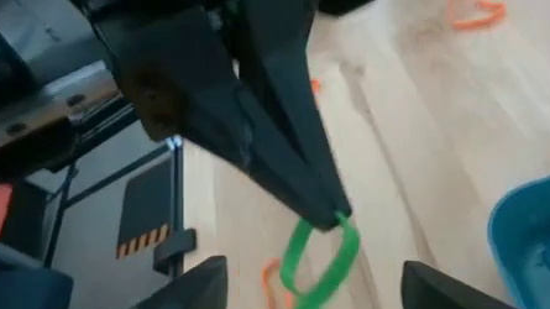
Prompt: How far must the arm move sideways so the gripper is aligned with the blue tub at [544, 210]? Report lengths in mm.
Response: Right 143mm

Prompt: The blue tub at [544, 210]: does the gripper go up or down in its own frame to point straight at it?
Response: Down

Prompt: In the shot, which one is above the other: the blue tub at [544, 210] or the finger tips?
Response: The blue tub at [544, 210]

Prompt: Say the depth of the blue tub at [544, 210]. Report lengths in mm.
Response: 230mm

